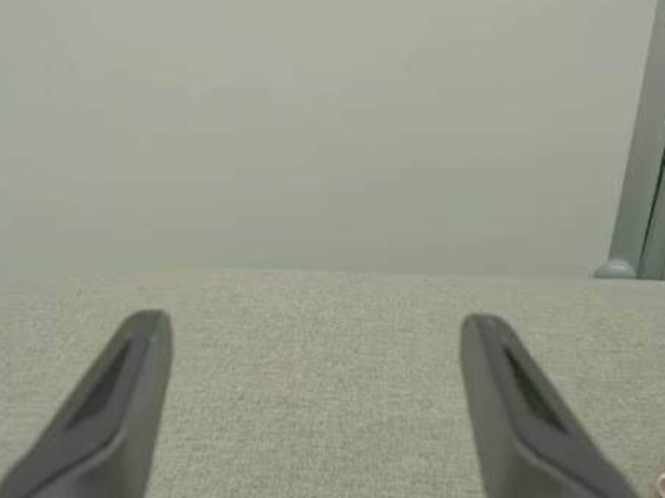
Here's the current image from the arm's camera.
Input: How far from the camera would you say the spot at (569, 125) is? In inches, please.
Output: 27.4
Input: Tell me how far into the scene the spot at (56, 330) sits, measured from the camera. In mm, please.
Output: 398
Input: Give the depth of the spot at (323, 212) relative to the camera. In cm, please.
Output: 75.6
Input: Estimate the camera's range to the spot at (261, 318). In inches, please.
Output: 15.8
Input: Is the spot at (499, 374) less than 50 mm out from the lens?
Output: no
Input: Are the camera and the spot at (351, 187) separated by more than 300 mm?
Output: yes
